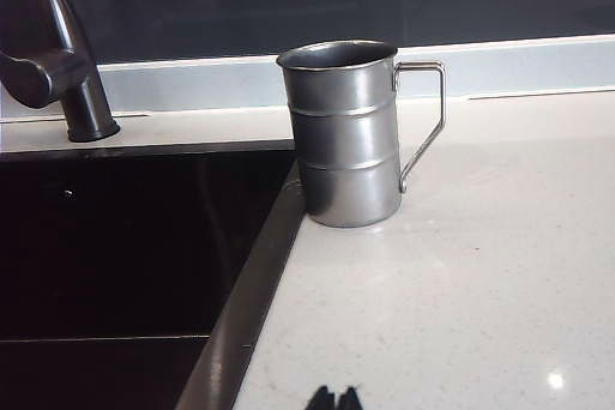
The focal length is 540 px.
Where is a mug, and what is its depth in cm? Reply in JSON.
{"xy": [344, 136], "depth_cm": 32.3}
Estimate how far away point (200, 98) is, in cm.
60.1
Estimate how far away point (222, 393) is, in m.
0.23
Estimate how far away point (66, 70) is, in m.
0.50
